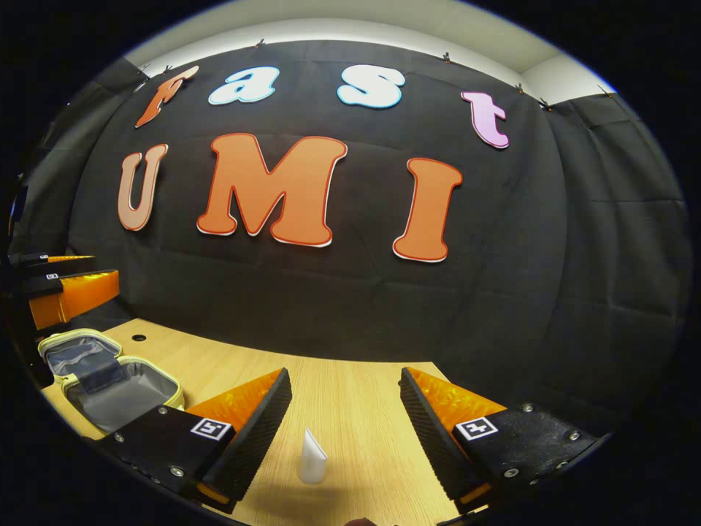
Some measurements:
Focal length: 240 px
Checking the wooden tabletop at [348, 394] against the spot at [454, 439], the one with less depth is the spot at [454, 439].
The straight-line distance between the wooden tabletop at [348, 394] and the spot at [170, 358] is 483 mm.
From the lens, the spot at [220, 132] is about 477 mm away.
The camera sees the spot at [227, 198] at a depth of 513 mm.
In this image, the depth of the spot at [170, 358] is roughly 453 mm.
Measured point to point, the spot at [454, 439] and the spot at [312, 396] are 498 mm apart.
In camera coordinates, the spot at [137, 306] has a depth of 548 mm.
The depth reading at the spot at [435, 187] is 568 mm.
